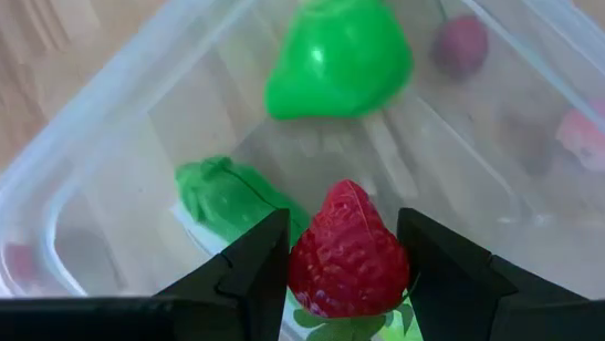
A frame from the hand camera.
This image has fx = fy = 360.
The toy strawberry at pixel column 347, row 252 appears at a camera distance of 3.3 inches.
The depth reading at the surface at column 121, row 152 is 6.7 inches.
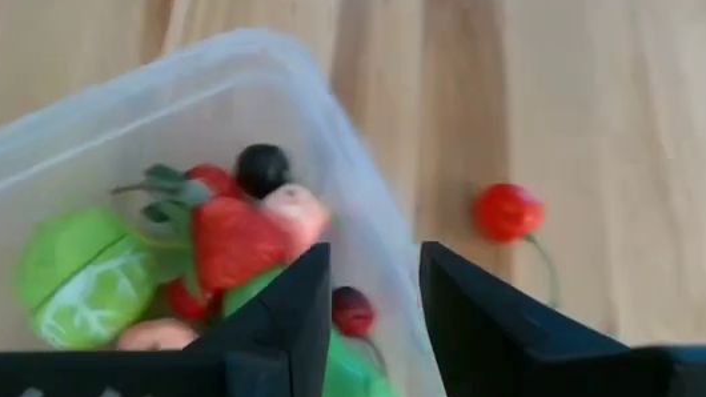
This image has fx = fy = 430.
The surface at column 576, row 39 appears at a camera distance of 8.4 inches.
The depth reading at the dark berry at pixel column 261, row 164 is 6.6 inches.
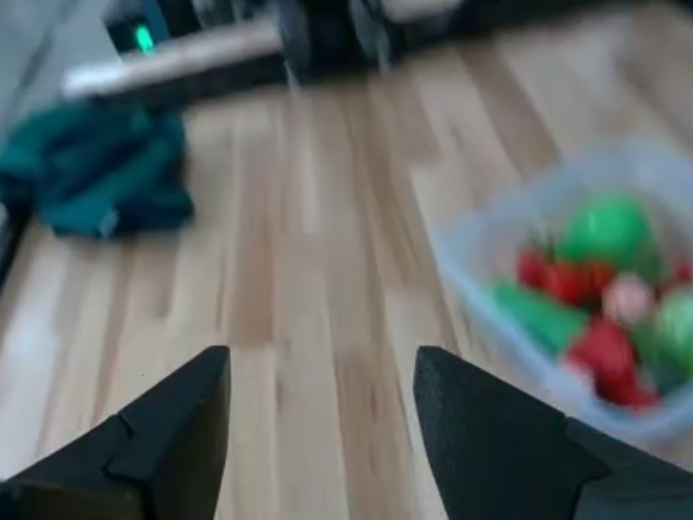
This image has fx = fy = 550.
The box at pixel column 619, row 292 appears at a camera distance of 14.2 inches.
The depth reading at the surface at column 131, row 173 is 20.2 inches.
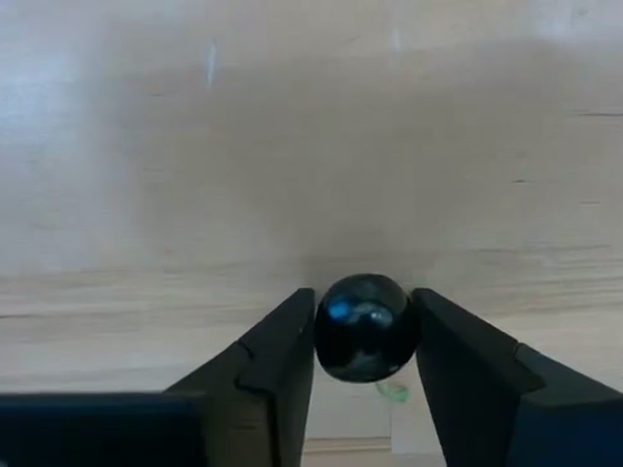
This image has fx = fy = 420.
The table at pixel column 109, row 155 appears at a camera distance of 3.6 inches.
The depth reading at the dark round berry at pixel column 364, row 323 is 3.5 inches.
